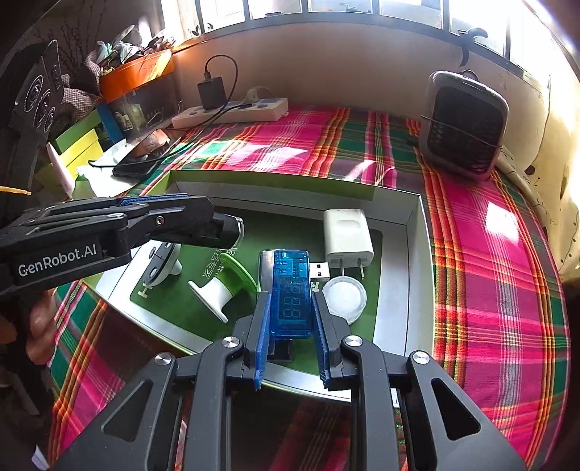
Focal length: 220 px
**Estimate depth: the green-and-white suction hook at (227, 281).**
0.130 m.

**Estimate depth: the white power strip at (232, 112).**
0.359 m.

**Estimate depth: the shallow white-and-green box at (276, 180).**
0.182 m.

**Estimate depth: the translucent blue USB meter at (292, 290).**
0.122 m.

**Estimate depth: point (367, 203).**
0.171 m.

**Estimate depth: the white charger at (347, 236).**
0.147 m.

